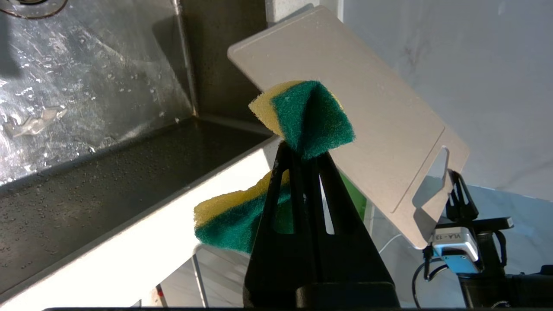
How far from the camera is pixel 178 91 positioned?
0.57 metres

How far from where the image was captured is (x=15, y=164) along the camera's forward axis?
15.08 inches

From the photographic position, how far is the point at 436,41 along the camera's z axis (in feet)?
1.96

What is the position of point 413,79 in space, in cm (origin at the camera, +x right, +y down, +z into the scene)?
(31.7, -18.5, 65.3)

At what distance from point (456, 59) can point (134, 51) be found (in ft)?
2.10

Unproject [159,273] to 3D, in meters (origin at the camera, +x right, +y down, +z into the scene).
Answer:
(-0.149, 0.145, 0.357)

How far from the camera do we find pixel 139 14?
0.49 meters

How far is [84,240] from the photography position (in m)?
0.30

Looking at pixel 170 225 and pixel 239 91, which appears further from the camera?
pixel 239 91

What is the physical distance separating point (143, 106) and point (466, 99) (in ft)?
2.21

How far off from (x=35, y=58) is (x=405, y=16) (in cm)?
66.4

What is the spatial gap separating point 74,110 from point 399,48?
2.128 feet

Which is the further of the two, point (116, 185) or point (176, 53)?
point (176, 53)

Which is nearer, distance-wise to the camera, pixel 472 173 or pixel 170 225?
pixel 170 225

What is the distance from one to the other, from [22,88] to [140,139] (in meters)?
0.18

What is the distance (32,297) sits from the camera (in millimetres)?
250

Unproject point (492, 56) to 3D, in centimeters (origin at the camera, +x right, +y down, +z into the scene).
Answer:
(43.4, -20.5, 56.4)

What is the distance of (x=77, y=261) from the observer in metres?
0.28

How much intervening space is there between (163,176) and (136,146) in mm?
128

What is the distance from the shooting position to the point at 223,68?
546 mm

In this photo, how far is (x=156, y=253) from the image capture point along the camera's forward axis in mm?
348
